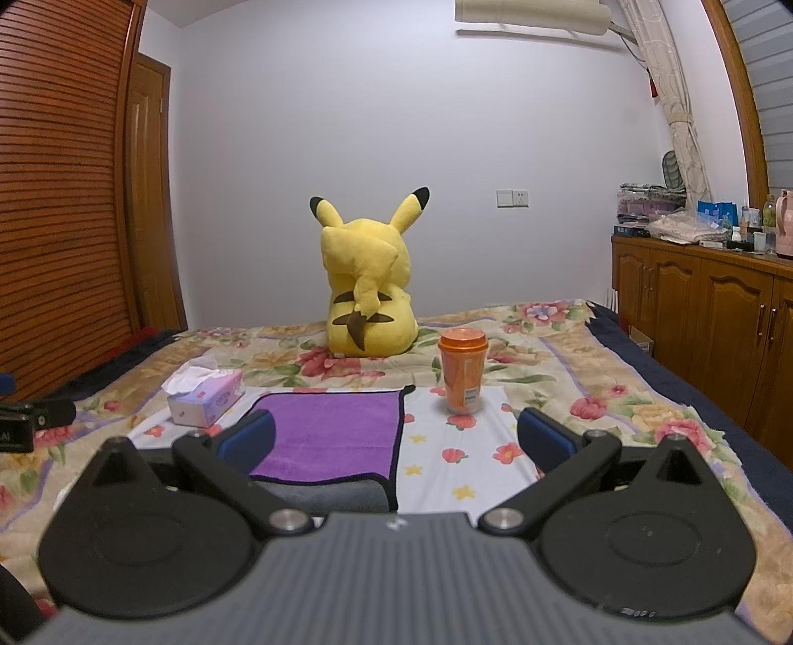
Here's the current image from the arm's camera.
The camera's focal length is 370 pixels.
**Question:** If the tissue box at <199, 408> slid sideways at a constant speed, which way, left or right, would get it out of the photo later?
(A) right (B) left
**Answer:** A

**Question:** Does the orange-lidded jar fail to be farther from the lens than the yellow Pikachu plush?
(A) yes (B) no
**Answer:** A

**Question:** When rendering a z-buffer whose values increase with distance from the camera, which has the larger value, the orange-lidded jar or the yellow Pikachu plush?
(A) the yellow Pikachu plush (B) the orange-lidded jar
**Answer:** A

